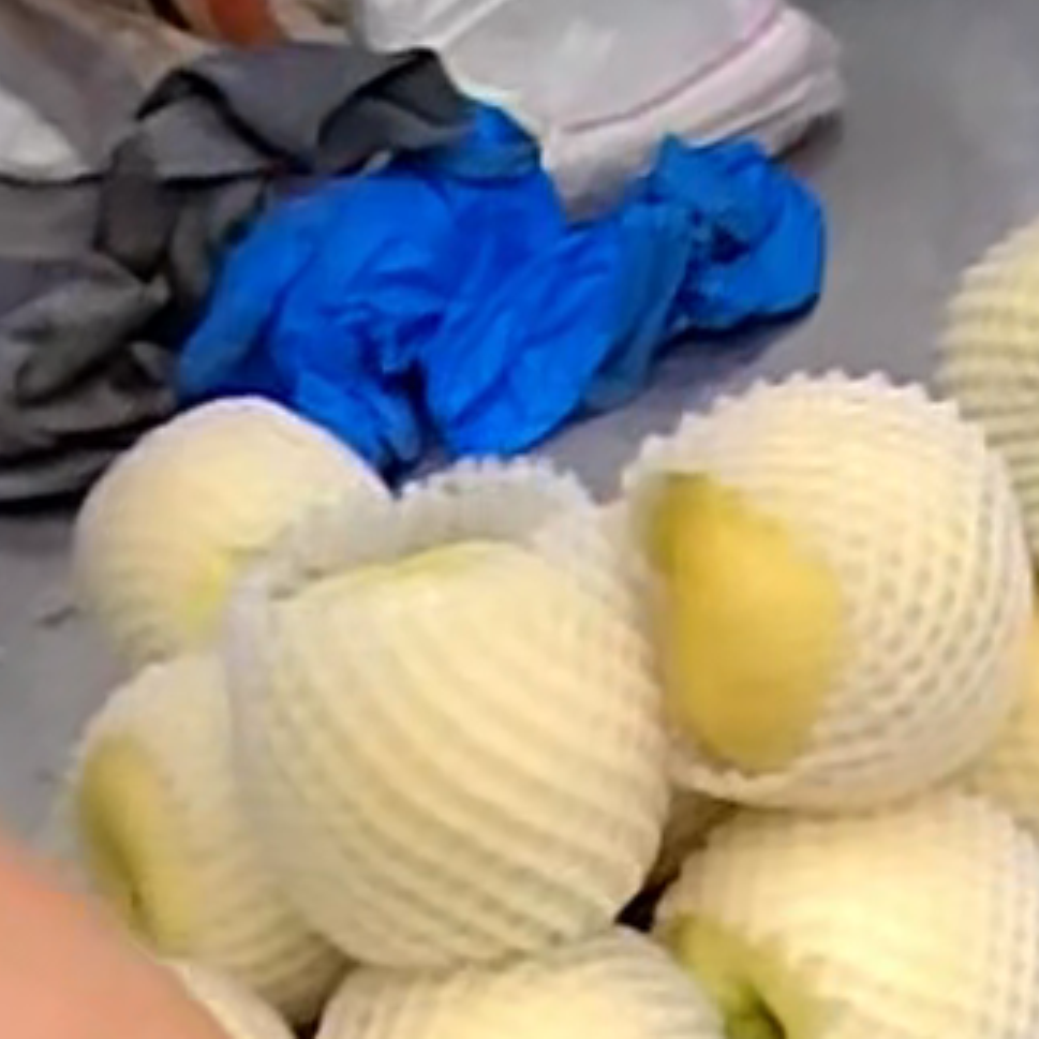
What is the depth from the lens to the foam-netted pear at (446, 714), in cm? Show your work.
Edge pixels: (462, 464), (462, 966)
Actual size across the view ~ 10.6 cm
Apparent size = 966 - 464 = 502 px
Focal length ~ 2250 px
Depth = focal length * actual size / apparent size = 2250 * 10.6 / 502 = 47.5 cm
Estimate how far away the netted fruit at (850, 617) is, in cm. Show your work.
Edge pixels: (830, 371), (830, 811)
Actual size across the view ~ 9.5 cm
Apparent size = 811 - 371 = 440 px
Depth = focal length * actual size / apparent size = 2250 * 9.5 / 440 = 48.6 cm
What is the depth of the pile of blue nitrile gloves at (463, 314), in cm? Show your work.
Edge pixels: (187, 400), (752, 144)
Actual size across the view ~ 19.4 cm
Apparent size = sqrt((752 - 187)**2 + (400 - 144)**2) = 620 px
Depth = focal length * actual size / apparent size = 2250 * 19.4 / 620 = 70.4 cm
